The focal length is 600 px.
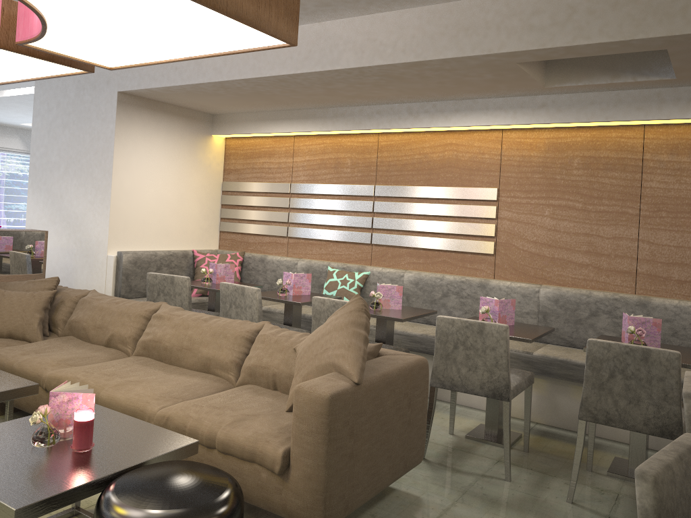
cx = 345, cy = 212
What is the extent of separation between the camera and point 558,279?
4243mm

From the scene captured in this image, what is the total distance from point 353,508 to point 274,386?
0.73 metres

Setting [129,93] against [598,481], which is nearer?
[598,481]

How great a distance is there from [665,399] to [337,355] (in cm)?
142

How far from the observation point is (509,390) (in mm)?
2946

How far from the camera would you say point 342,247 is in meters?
5.24

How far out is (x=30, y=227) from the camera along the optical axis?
18.3 feet

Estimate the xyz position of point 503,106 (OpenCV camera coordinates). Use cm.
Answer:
(114, -76, 432)

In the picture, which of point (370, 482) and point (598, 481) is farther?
point (598, 481)

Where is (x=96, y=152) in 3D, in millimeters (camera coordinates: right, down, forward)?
(-2129, -506, 5093)

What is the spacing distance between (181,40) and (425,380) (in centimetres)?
180

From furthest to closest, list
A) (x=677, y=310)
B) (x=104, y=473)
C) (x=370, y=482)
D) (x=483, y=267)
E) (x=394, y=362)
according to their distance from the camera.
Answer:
(x=483, y=267)
(x=677, y=310)
(x=394, y=362)
(x=370, y=482)
(x=104, y=473)

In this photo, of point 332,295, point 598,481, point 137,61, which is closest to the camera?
point 137,61

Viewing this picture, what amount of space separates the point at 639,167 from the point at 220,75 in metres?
2.97

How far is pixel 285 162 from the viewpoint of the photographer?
5617mm

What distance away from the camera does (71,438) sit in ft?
6.87

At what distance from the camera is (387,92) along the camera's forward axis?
4391 millimetres

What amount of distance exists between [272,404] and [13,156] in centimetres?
1003

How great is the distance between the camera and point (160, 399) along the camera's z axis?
2642mm

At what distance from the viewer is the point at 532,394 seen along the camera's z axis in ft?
12.7

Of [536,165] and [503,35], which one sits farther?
[536,165]

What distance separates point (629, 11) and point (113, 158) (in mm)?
3945

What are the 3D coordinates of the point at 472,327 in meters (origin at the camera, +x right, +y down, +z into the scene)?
(0.64, 0.58, 3.02)
